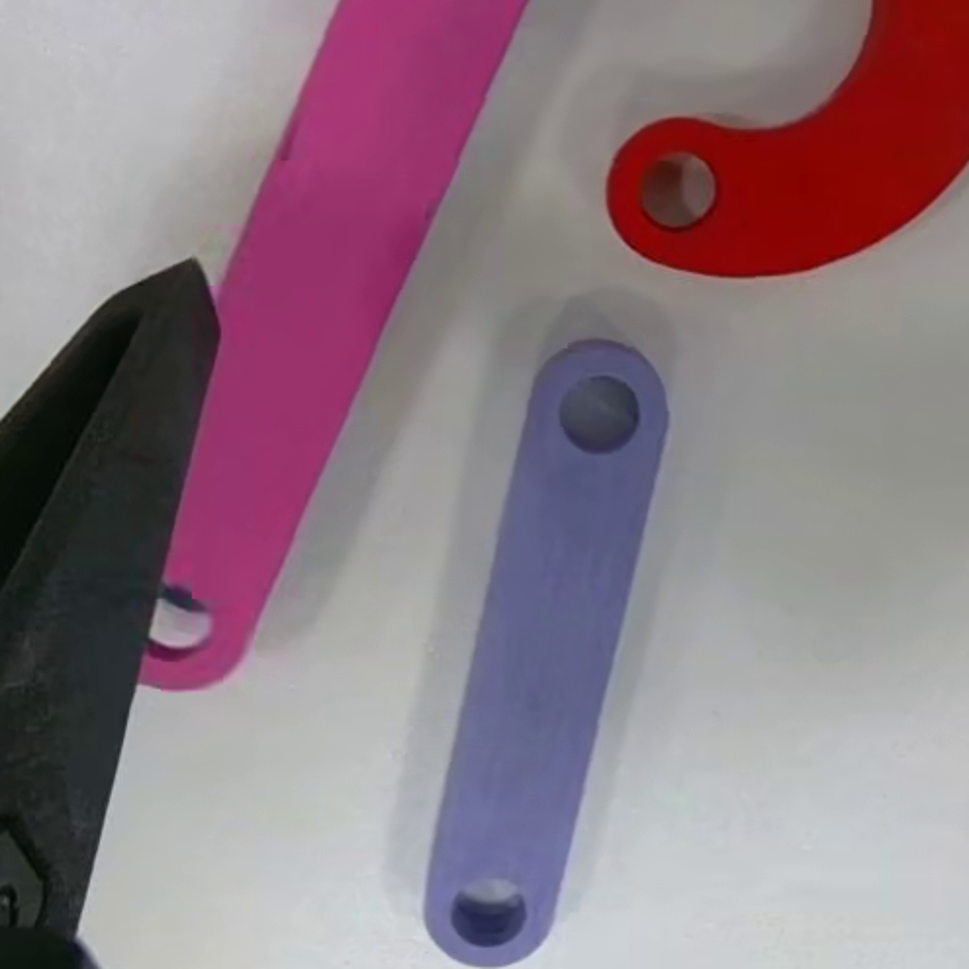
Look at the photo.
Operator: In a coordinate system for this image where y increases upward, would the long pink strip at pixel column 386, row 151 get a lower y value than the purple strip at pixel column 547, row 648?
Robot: no
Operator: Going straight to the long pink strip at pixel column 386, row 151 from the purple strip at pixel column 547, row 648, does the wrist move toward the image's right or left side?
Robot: left
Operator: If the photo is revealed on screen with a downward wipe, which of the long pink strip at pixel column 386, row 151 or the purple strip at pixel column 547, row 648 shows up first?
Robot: the long pink strip
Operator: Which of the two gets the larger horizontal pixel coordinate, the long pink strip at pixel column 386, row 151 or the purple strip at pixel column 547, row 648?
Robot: the purple strip
